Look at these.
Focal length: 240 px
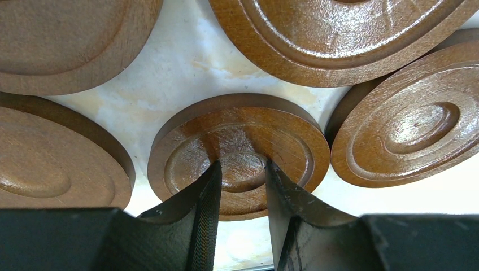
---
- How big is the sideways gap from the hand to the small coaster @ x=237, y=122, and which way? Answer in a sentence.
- To be in line with the small coaster @ x=237, y=122, the fingertips should slide 0.003 m to the left.
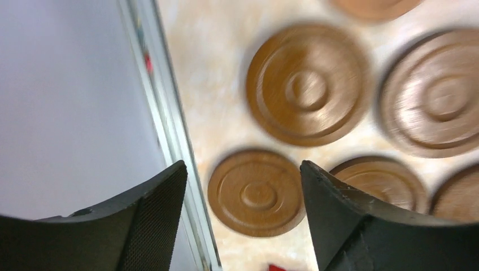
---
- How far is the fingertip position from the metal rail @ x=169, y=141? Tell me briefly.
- The metal rail @ x=169, y=141 lies roughly 0.167 m from the fingertips.
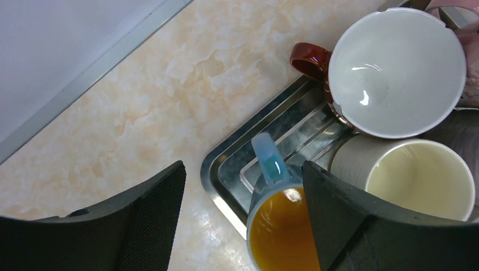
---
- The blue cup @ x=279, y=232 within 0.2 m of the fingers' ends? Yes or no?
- yes
